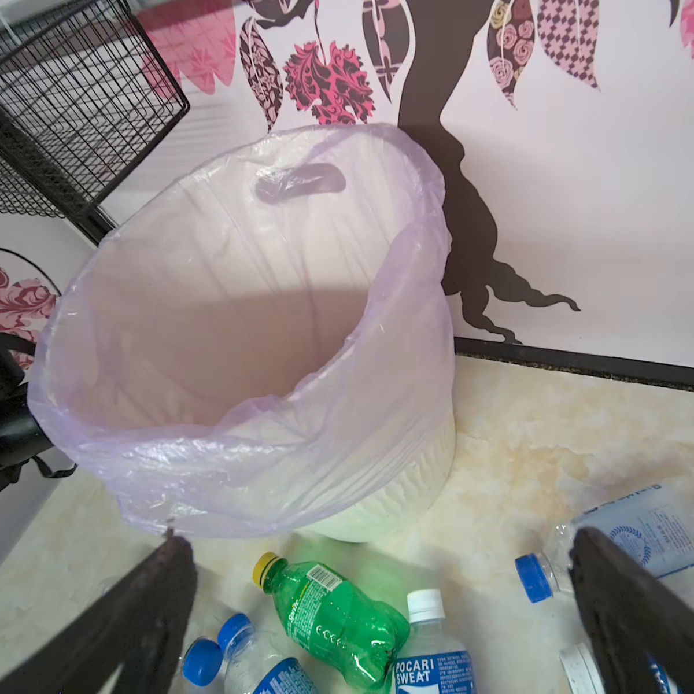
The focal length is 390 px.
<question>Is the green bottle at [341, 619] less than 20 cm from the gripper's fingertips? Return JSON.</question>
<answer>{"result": false}</answer>
